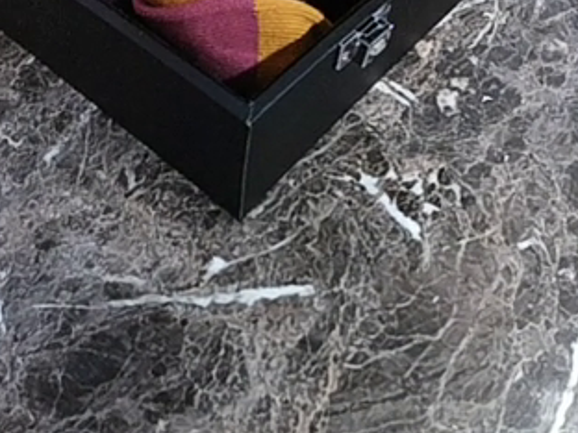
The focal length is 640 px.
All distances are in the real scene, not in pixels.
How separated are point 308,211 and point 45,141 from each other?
125 millimetres

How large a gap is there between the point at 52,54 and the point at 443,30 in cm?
20.2

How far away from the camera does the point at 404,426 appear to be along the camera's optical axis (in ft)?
0.795

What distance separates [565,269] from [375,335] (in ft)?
0.331

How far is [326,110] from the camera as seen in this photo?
0.270m

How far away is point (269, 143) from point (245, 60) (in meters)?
0.037

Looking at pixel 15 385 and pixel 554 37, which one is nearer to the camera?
pixel 15 385

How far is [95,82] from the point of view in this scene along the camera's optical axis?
0.268 metres

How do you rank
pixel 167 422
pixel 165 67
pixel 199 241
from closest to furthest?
pixel 165 67 < pixel 167 422 < pixel 199 241

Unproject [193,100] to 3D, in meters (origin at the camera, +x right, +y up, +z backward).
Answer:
(-0.033, 0.040, -0.218)

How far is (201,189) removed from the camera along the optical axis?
10.81 inches

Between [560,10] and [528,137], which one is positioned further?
[560,10]

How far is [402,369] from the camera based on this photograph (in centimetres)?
25.2

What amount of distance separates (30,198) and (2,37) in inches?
3.92

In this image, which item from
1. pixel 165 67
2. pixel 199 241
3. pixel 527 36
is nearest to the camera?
pixel 165 67

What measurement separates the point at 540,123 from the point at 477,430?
164 mm

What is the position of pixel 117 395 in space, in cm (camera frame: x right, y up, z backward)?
(-6.8, -6.9, -23.6)

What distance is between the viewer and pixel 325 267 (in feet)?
0.876

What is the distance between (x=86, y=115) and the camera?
0.287m

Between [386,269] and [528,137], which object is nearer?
[386,269]

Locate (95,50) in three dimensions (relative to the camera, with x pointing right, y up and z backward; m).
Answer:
(-0.078, 0.067, -0.243)

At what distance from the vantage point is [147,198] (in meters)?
0.272

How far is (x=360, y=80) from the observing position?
28.0cm
